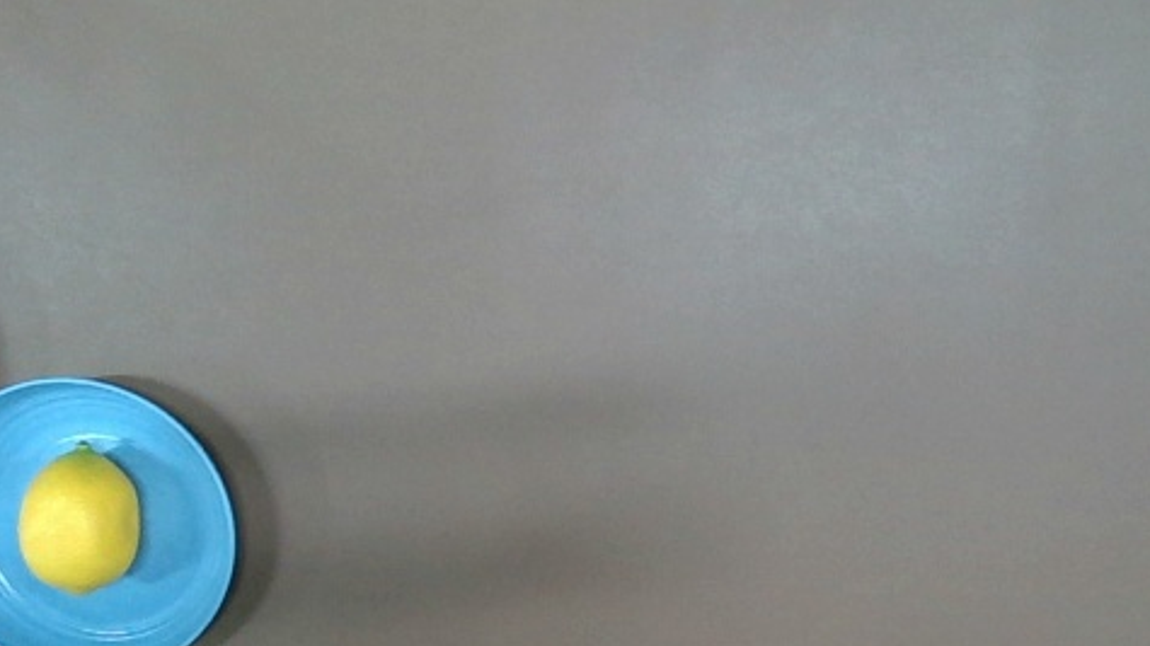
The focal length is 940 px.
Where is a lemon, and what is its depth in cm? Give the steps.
Pixel: (81, 521)
Edges: (34, 478), (126, 570)
Span in pixels = √((126 - 34)² + (570 - 478)²) = 130 px
Physical span ≈ 7.6 cm
Distance = focal length × physical span / span in pixels = 940 × 7.6 / 130 = 55.0 cm
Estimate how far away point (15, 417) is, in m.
0.587
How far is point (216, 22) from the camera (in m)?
0.563
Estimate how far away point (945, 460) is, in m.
0.611
